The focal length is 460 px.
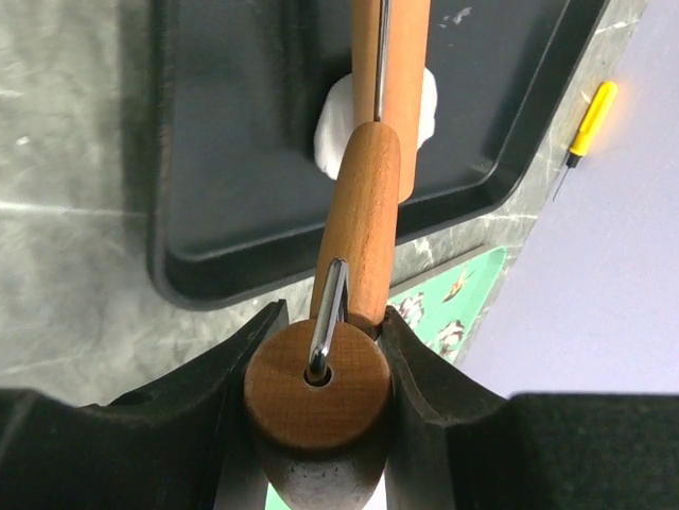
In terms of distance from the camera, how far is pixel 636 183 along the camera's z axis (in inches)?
20.19

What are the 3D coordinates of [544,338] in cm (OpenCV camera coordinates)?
(29.2, 11.8, 64.9)

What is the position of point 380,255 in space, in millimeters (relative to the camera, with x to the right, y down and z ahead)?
(12, 0, 137)

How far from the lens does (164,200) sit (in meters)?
0.17

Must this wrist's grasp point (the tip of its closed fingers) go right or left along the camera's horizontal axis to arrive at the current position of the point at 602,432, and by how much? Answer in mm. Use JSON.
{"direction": "right", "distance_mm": 22}

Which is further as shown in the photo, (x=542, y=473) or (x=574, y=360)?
(x=574, y=360)

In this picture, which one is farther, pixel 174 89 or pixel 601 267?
pixel 601 267

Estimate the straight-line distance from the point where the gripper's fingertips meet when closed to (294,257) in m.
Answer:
0.12

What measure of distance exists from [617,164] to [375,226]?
0.50 metres

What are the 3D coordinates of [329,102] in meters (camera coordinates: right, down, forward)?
(-0.005, -0.075, 0.227)

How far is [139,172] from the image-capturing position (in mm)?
183

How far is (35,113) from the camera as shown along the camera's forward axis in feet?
0.48

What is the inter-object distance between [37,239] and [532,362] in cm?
66.2

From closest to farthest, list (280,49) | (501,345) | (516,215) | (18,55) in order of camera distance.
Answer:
(18,55) < (280,49) < (516,215) < (501,345)

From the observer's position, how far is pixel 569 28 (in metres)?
0.35

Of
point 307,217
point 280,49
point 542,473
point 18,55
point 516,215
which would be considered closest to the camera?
point 542,473

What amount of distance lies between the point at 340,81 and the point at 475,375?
64.2 cm

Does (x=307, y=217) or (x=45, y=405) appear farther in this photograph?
(x=307, y=217)

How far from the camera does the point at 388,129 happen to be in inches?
6.54

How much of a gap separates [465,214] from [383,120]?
22.4 cm

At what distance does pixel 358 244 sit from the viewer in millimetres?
135

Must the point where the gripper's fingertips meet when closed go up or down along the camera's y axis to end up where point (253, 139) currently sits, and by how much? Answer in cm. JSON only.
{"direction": "up", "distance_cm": 7.1}

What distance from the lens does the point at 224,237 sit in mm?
235

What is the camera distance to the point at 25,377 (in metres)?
0.20

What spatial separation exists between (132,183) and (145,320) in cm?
7.7

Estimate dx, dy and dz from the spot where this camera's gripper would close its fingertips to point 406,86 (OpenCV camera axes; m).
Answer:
(0.029, -0.083, 0.028)

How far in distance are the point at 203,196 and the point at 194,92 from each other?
0.157 ft
